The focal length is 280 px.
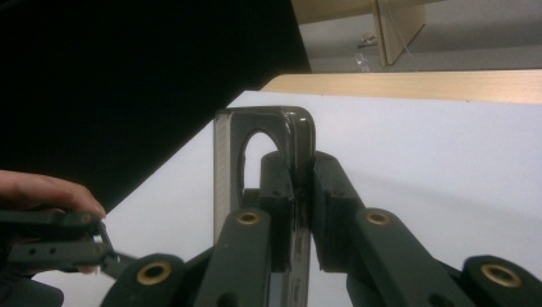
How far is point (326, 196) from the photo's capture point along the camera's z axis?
78 millimetres

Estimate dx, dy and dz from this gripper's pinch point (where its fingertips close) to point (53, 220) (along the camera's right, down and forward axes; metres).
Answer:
(-0.137, 0.033, 0.050)

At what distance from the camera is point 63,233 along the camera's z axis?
0.542 feet

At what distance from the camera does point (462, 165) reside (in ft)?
0.833

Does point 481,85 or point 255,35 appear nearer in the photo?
point 481,85

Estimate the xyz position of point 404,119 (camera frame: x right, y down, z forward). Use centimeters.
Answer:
(15.8, -4.1, 32.9)

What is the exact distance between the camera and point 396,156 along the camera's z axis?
0.292 meters

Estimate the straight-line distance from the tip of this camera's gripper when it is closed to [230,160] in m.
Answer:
0.032

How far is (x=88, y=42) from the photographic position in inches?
35.18

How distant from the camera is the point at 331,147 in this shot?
34.3 centimetres

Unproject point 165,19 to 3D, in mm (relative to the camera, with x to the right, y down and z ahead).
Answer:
(-422, -536, 1107)

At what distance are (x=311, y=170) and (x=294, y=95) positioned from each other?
39.7 centimetres

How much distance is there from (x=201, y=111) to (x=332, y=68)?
1.099 m

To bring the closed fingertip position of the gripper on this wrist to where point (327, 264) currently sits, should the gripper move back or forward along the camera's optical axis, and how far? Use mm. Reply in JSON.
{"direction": "back", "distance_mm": 33}

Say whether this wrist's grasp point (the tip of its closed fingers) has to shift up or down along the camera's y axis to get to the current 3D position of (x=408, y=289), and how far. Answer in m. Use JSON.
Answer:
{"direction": "down", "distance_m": 0.017}

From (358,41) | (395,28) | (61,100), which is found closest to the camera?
(61,100)

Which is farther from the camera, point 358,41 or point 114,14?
point 358,41

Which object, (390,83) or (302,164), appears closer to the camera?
(302,164)

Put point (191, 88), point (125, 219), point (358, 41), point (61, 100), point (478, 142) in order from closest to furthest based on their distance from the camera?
1. point (478, 142)
2. point (125, 219)
3. point (61, 100)
4. point (191, 88)
5. point (358, 41)

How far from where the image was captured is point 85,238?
0.557 ft

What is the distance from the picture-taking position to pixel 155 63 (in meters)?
1.073

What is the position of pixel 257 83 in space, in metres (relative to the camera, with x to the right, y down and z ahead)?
(-0.075, -0.393, 1.561)

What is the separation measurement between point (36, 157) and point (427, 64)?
5.899ft

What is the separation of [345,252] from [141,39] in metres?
1.168

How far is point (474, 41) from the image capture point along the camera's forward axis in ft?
5.069

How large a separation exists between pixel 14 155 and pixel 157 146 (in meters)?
0.426

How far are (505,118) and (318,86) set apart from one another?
0.289 m
